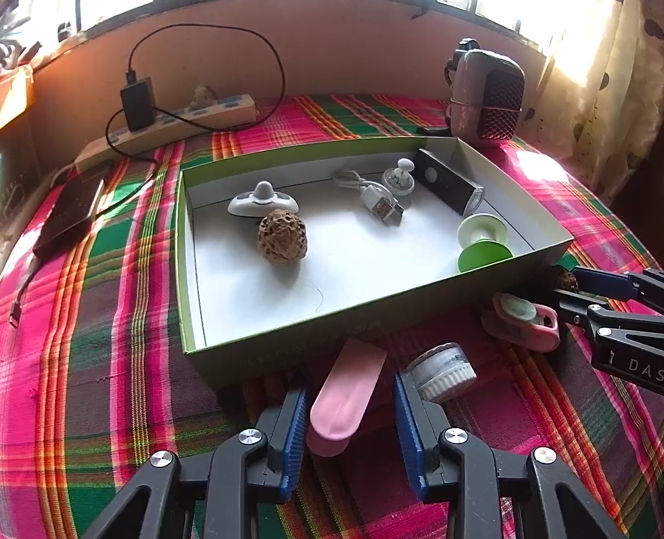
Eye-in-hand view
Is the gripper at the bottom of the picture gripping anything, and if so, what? Nothing gripped; its jaws are open
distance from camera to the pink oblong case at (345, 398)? 9.9 cm.
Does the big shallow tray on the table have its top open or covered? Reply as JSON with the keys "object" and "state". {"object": "tray", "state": "open"}
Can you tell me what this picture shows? Robot grippers reach over a table with a colourful plaid cloth, where a shallow green-edged box holds several small items, with a power strip, cables and other objects around it.
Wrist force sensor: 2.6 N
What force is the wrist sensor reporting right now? The wrist sensor is reporting a force of 2.6 N.
